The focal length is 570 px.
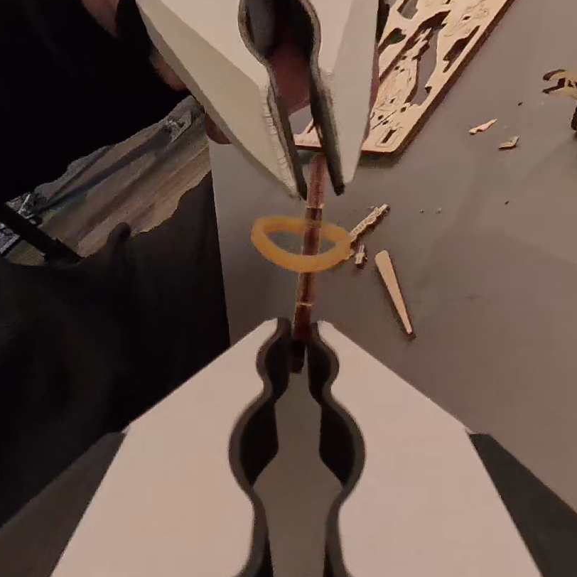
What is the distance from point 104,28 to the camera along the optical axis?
283 millimetres

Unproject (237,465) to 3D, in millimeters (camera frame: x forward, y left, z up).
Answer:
(85, 8, -28)

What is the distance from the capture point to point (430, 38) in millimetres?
359

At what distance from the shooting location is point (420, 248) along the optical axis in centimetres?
25.5

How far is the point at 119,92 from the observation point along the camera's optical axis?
30.7cm

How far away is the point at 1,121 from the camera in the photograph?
0.325 metres

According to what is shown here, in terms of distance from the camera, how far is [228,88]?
0.146 meters

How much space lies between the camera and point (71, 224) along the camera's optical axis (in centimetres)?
297.7

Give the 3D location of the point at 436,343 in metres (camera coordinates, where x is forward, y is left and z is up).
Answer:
(0.216, -0.056, -0.022)

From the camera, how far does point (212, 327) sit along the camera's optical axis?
0.325 meters

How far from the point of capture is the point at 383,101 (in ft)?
1.123
